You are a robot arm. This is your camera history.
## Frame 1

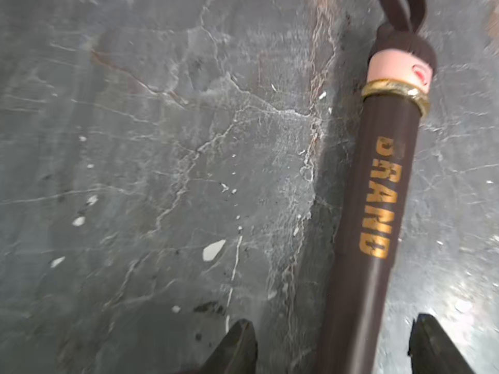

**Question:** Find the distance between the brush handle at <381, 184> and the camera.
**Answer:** It's 12.1 cm away.

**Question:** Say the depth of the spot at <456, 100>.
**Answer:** About 14.9 cm from the camera.

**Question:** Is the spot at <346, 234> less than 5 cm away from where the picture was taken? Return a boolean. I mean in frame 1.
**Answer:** False

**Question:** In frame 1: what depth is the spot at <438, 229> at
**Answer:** The spot at <438, 229> sits about 14.0 cm away.

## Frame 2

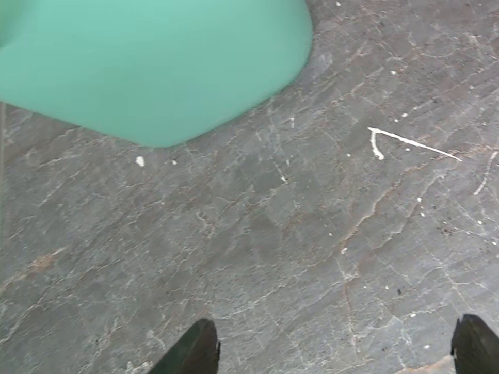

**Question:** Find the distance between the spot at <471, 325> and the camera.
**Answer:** Estimated at 8.0 cm.

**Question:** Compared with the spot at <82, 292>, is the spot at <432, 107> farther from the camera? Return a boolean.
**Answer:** False

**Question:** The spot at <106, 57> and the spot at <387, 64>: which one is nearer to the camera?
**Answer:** The spot at <106, 57> sits closer.

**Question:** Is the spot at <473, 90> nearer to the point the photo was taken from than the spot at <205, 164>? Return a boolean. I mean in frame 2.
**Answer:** True

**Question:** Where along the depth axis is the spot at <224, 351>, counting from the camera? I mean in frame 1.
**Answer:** The spot at <224, 351> sits about 8.5 cm away.

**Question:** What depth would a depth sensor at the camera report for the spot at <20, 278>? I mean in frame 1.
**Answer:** I'd say 13.9 cm.

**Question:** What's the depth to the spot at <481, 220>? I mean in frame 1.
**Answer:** 14.0 cm or so.

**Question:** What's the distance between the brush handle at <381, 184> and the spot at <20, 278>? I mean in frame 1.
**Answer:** Best guess: 12.4 cm.

